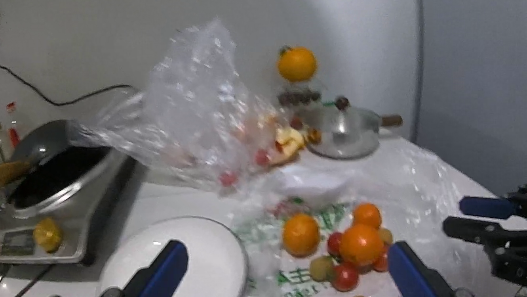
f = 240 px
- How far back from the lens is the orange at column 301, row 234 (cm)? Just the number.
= 24.7
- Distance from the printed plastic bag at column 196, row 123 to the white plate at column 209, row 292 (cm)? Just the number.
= 24.9
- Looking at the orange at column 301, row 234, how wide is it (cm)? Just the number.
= 4.0
